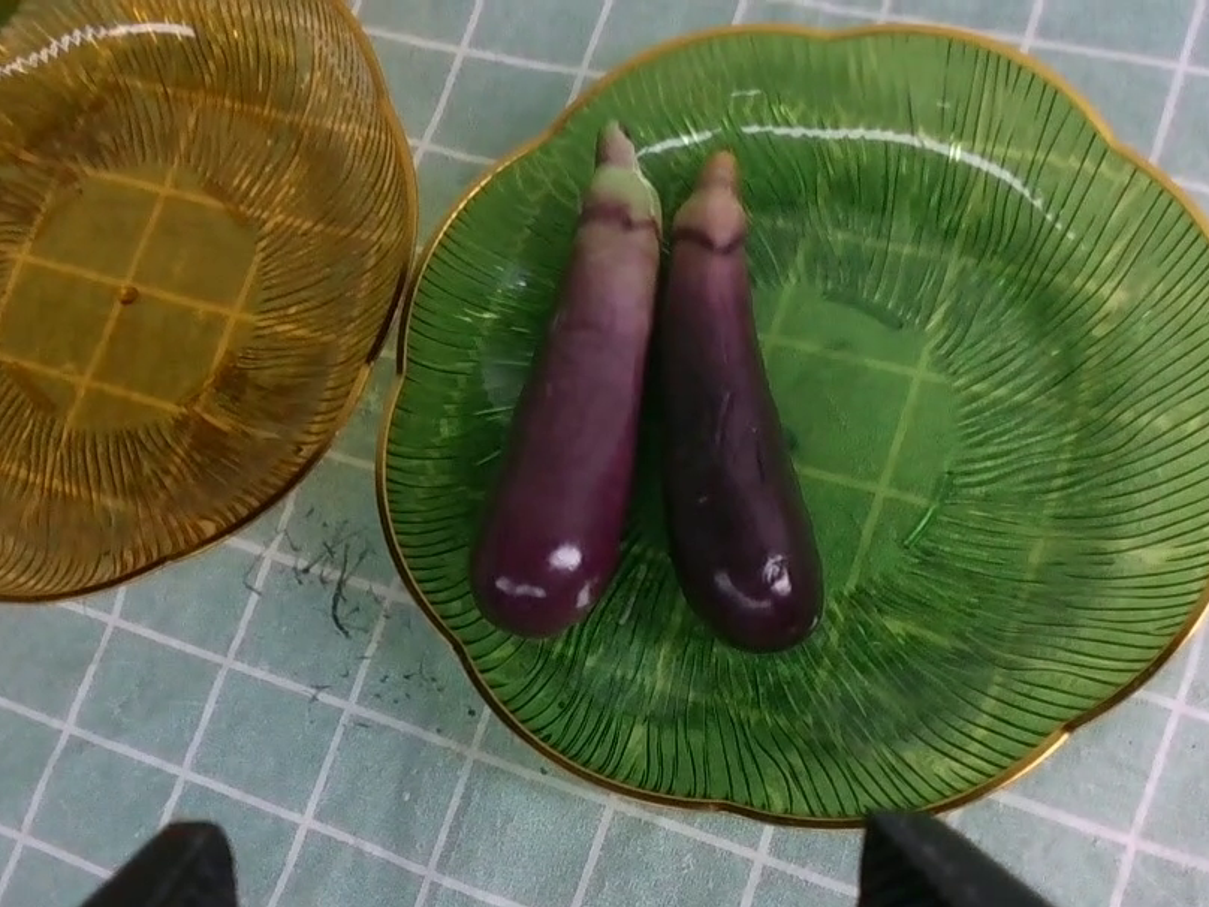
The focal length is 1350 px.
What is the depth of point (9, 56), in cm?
51.4
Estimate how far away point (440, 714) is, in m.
0.439
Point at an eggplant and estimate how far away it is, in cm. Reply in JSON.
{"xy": [563, 484], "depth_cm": 40.5}
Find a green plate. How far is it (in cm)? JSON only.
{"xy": [995, 289], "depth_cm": 42.7}
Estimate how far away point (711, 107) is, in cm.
43.2
